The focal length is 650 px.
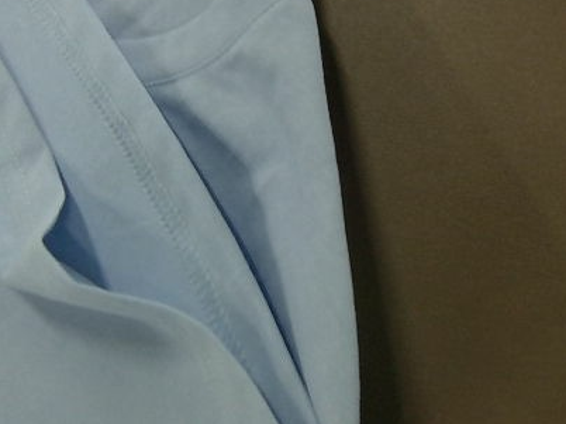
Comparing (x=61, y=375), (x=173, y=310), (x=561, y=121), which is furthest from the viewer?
(x=61, y=375)

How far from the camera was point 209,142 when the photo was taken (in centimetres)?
21.9

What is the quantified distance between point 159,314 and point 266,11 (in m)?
0.10

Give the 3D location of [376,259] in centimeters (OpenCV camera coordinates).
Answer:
(2.9, 1.5, 20.0)

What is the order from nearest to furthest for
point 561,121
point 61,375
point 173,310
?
point 561,121, point 173,310, point 61,375

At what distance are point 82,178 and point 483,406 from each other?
0.15m

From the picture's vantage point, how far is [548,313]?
0.18m

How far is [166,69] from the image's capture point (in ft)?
0.74

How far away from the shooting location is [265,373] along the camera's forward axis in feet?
0.64

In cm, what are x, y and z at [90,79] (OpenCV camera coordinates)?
(-6.9, -4.8, 23.4)

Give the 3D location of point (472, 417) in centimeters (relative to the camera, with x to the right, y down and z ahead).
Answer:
(5.5, 5.9, 18.9)

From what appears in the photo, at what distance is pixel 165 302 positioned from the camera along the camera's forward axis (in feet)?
0.71

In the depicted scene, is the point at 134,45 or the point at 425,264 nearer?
the point at 425,264

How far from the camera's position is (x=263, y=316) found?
0.20 m

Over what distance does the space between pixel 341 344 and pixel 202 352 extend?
0.167 feet

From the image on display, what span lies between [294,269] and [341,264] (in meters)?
0.02

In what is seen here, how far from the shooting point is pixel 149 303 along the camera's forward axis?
0.698 ft

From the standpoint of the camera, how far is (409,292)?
19.6 cm

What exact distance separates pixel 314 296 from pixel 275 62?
79 millimetres

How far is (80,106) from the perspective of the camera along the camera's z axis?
0.771ft

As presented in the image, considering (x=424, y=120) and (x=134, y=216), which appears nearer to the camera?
(x=424, y=120)

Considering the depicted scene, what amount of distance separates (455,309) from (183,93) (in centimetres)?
11.4
